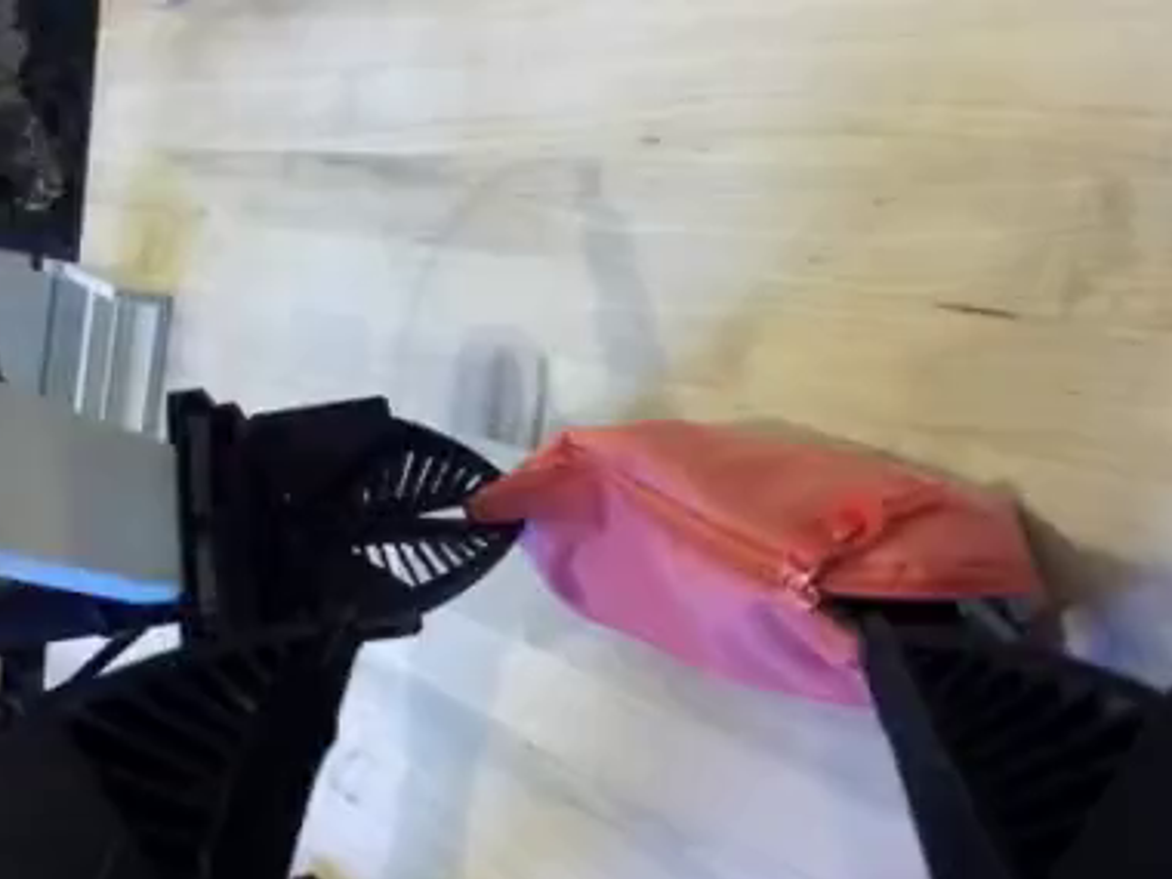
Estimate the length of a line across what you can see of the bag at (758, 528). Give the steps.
Physical span ≈ 8.8 cm
Edges: (730, 677), (777, 435)
Span in pixels = √((777 − 730)² + (677 − 435)²) = 247 px
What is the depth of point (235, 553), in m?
0.398
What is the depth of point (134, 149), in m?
0.864
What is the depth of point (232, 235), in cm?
75.3
